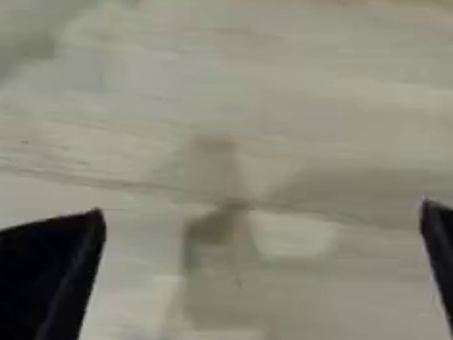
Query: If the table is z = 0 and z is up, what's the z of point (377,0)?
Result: It's 0.0 centimetres up.
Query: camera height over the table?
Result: It's 43.3 centimetres up.
